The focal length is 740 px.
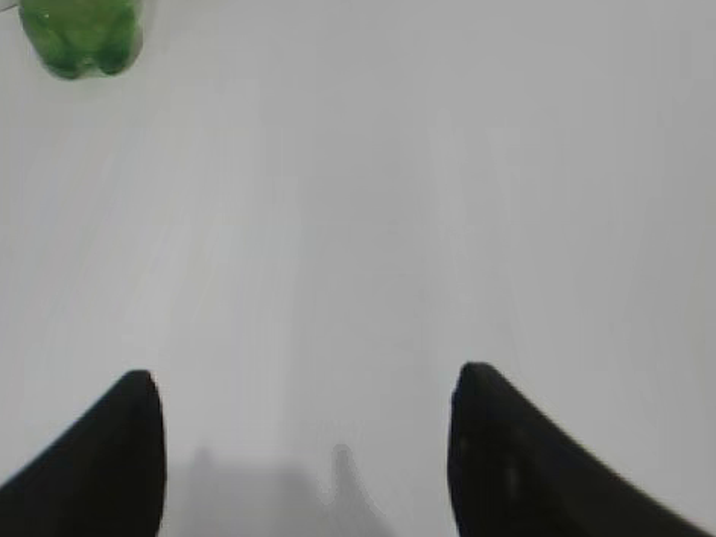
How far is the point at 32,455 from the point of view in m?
0.261

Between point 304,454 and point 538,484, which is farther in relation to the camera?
point 304,454

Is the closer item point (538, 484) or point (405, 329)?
point (538, 484)

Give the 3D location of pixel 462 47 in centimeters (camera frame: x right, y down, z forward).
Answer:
(5.7, -12.1, 41.4)

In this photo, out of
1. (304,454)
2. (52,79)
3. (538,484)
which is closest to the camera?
(538,484)

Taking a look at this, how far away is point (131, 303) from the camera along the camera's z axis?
0.987 feet

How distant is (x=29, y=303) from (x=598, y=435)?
0.228 m

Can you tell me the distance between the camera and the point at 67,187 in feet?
1.093

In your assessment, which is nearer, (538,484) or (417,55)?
(538,484)

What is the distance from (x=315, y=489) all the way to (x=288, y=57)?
0.237 meters

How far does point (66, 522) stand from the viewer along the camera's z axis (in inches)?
3.01

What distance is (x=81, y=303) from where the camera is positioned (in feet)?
0.980

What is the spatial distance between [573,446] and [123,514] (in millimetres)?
58

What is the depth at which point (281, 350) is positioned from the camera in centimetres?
29.4

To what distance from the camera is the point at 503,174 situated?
0.359 metres

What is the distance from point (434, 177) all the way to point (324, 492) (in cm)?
16.0

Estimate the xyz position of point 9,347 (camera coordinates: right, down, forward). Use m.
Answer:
(-0.135, 0.031, 0.284)

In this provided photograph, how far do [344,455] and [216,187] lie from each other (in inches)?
5.49

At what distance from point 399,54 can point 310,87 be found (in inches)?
2.17

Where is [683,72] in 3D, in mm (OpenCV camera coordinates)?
(174, -105, 413)

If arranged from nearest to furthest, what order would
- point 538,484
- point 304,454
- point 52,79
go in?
point 538,484
point 304,454
point 52,79

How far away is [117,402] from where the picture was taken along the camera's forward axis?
10.4 centimetres

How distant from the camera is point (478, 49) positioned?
41.4cm
